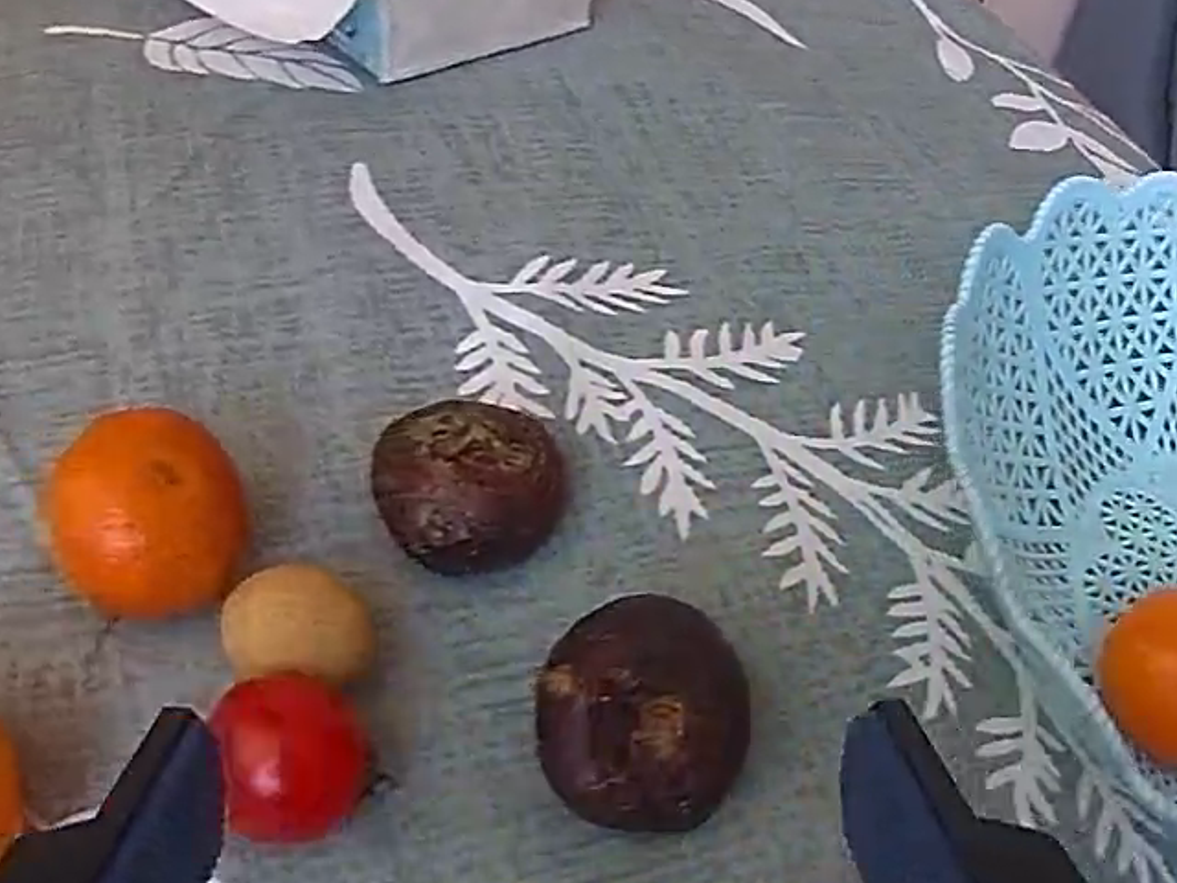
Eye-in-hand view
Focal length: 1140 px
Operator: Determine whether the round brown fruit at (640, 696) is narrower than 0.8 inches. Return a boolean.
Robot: false
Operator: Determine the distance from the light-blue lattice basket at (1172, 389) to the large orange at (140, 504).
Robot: approx. 10.6 inches
